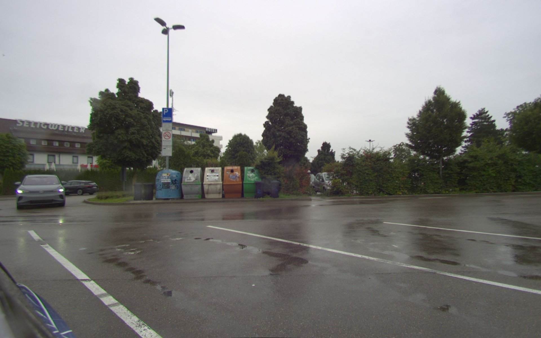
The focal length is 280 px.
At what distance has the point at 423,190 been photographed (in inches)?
670

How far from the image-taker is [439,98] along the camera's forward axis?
57.2 feet

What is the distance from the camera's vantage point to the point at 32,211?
1280 centimetres

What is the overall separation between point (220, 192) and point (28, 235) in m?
9.02

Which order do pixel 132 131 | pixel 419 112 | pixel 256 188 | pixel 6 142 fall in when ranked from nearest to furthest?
pixel 256 188
pixel 132 131
pixel 419 112
pixel 6 142

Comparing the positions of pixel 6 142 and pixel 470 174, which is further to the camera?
pixel 6 142

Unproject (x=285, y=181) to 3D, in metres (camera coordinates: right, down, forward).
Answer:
(1.29, 0.89, 18.80)

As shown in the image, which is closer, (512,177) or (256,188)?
(256,188)

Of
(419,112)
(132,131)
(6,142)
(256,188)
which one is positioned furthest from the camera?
(6,142)

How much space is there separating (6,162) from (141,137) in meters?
30.1

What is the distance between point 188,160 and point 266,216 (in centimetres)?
594

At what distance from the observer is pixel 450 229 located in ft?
55.5

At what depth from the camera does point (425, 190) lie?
1695cm

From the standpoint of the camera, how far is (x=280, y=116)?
64.6 feet

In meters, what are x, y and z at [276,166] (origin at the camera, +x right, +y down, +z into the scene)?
(0.57, -0.06, 15.70)

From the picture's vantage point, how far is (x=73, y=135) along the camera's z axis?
192 ft

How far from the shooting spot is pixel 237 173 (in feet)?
50.4

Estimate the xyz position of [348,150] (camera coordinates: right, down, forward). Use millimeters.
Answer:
(4958, -1009, 17005)

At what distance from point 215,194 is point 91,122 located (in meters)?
8.75

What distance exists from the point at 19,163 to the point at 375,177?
43058 millimetres

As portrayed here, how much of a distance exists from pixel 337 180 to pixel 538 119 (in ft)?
44.1

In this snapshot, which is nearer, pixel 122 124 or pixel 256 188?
pixel 256 188

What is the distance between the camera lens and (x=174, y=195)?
15.2 metres
